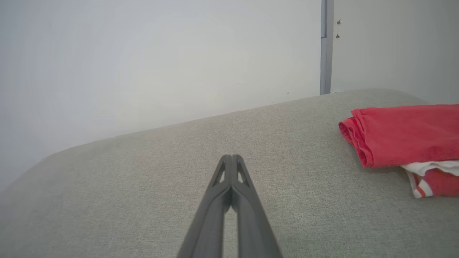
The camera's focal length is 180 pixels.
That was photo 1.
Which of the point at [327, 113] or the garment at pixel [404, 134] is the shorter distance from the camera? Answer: garment at pixel [404, 134]
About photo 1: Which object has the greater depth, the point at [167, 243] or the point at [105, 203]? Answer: point at [105, 203]
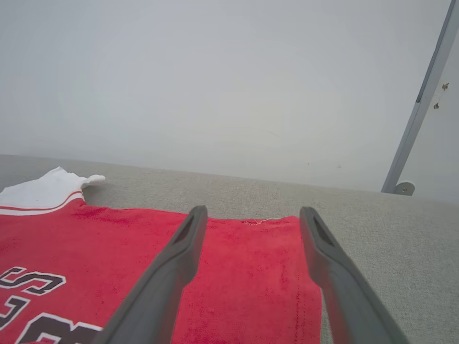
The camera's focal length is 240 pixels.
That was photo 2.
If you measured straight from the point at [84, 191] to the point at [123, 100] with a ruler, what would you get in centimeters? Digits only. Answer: 24.6
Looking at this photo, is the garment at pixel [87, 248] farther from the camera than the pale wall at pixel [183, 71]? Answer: no
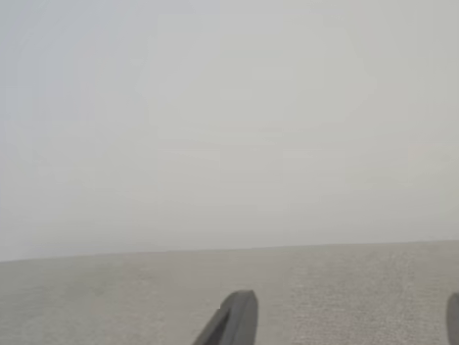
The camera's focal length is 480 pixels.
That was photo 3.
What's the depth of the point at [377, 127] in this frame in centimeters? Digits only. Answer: 54.6
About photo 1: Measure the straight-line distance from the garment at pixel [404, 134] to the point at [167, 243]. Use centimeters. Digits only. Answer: 30.8
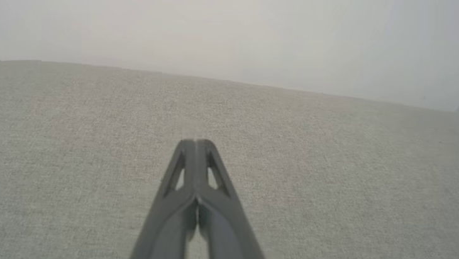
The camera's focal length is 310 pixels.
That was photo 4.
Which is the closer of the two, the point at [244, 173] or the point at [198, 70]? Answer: point at [244, 173]
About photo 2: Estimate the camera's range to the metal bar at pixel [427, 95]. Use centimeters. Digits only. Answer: 40.6
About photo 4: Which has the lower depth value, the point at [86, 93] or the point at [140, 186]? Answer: point at [140, 186]
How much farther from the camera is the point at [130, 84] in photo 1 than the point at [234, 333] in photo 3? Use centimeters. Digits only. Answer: 47.6
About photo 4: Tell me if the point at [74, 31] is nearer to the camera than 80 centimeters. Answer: yes
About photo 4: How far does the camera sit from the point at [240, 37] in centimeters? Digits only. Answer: 61.7
